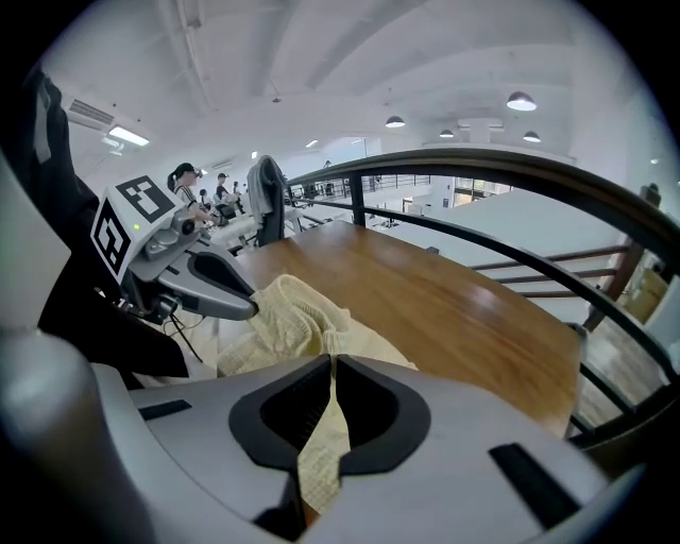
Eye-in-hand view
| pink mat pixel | no pink mat visible |
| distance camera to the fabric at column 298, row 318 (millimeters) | 141 |
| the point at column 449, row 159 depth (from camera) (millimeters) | 306 |
